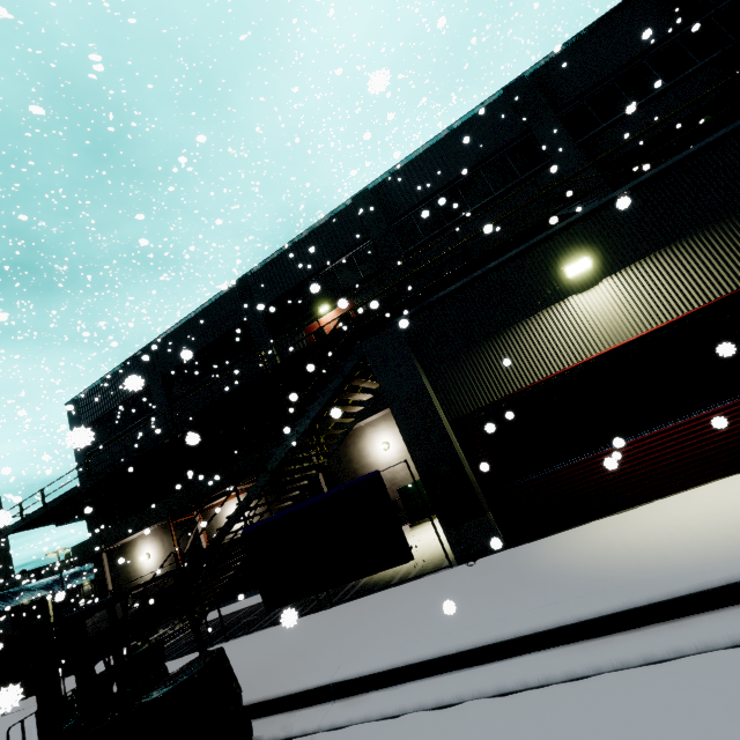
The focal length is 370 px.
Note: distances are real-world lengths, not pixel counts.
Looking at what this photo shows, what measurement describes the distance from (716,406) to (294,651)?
26.2ft

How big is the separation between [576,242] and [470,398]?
3629 mm

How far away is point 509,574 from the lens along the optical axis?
17.6ft

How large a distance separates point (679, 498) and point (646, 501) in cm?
87

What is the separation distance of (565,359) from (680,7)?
1662 cm

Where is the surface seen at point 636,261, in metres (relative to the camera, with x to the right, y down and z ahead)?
(4.83, -1.96, 6.70)

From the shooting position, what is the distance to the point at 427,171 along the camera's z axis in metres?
17.2

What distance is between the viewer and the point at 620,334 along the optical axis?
6672mm

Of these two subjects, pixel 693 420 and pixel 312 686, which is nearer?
pixel 312 686

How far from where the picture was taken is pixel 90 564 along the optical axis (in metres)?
64.0

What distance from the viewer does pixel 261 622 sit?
9.62 m

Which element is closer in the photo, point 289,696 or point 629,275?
point 289,696

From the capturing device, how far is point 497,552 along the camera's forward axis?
684cm

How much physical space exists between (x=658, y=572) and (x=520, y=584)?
1.64 meters

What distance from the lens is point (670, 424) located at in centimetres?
629

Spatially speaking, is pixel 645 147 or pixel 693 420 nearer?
pixel 693 420

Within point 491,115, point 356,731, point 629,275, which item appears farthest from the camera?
point 491,115

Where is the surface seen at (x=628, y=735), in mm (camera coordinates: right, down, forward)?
(1760, 2492, 2520)

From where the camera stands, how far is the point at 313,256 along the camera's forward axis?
1919cm

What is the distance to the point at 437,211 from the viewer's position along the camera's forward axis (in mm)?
16969

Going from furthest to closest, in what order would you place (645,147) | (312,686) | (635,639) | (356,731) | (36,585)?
(36,585) > (645,147) > (312,686) > (356,731) > (635,639)

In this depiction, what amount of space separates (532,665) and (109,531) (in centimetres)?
2452

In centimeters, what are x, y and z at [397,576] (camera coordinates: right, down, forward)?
(62, 470, 843)
